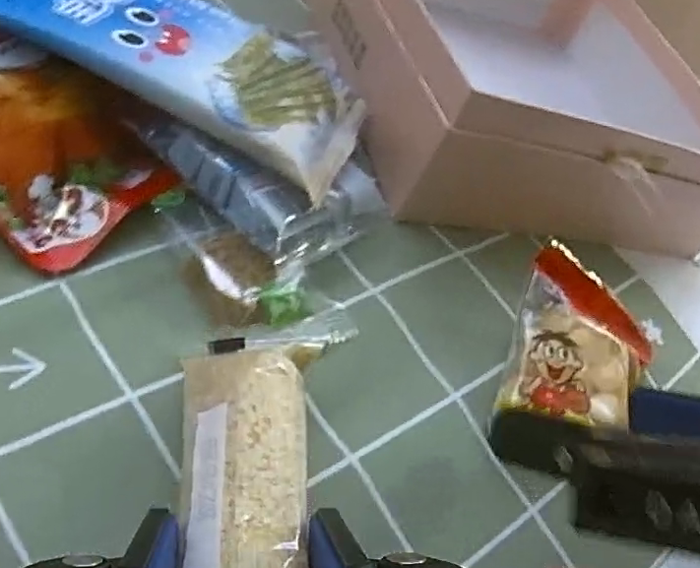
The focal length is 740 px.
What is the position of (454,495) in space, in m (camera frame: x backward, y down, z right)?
(-0.229, 0.067, 0.035)

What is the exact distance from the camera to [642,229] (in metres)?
0.345

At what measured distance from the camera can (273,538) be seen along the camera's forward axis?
13.6 centimetres

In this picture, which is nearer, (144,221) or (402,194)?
(144,221)

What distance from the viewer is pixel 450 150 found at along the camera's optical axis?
0.894 ft

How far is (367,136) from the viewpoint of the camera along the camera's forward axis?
12.55 inches

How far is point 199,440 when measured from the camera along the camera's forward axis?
15.2 centimetres

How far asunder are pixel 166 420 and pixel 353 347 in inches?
2.82

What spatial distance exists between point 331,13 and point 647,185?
174 mm

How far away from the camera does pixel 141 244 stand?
9.48 inches

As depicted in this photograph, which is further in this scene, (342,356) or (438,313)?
(438,313)

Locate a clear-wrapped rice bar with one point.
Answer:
(246,459)

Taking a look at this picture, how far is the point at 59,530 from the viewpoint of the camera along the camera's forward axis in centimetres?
17.3

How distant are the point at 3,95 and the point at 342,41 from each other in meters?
0.172

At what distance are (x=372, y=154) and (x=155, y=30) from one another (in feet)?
0.355

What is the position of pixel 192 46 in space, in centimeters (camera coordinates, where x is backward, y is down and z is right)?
(-25.7, -8.8, -5.6)

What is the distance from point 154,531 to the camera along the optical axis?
0.120 metres

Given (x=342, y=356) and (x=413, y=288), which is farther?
(x=413, y=288)
